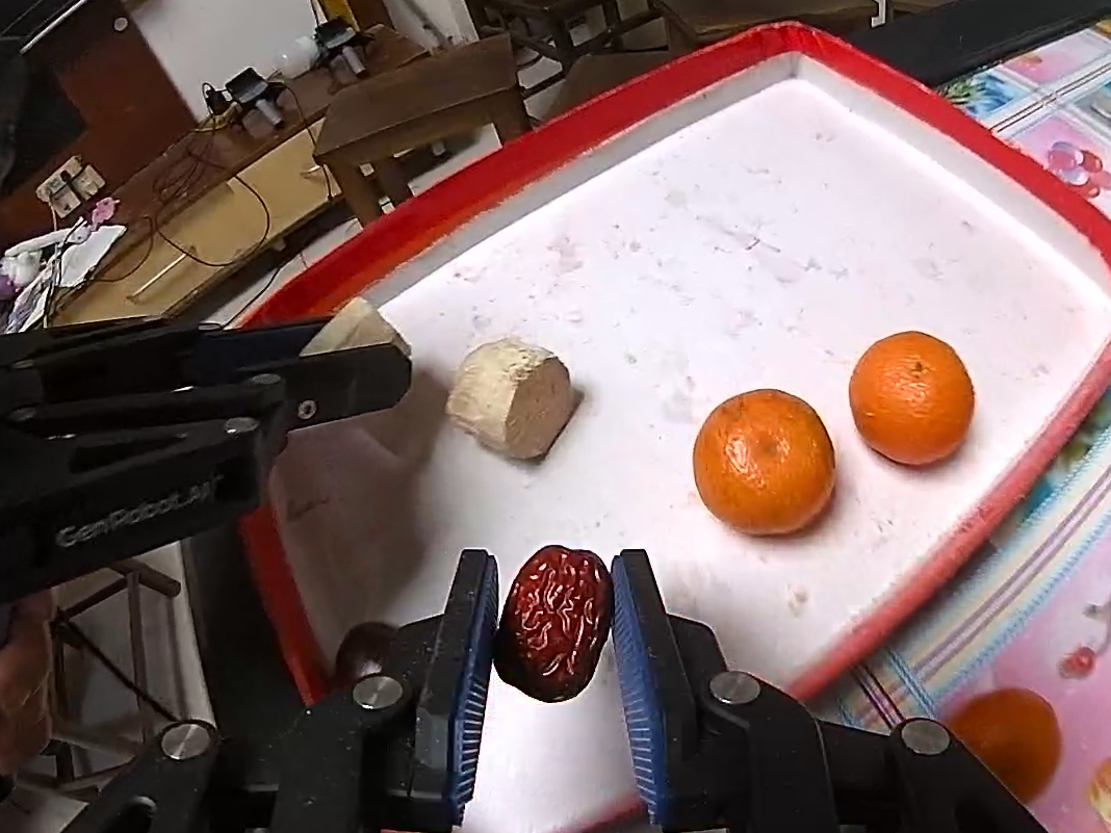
Suppose two grippers wait at opposite side edges of the image. Which one, left or right, has the shorter reach to the orange near (766, 467)? right
If a flashlight at the red date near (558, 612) were aimed straight at the orange near (766, 467), which way across the photo would its beam point, left or right? right
Which side of centre, left or right, is the only one the part of the tray near (771, 204) is absent from? left
If detections are sorted by top-left-origin y in ascending order, which comes first, the orange near (766, 467) or the red date? the orange
To set a sponge in the opposite half of the image from the part of the tray near (771, 204), should the robot put it in the right or left half? left
